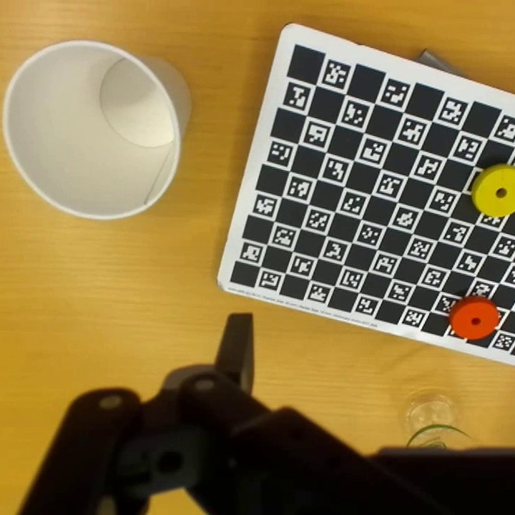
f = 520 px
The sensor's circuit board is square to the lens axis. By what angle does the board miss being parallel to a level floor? About 26°
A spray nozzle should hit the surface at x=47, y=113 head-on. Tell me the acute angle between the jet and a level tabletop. About 5°
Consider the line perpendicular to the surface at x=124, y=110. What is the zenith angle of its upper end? About 2°
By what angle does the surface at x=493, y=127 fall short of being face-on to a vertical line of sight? About 4°
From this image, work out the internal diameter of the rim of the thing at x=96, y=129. About 8.3 centimetres
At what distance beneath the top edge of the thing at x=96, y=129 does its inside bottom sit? About 10.4 centimetres
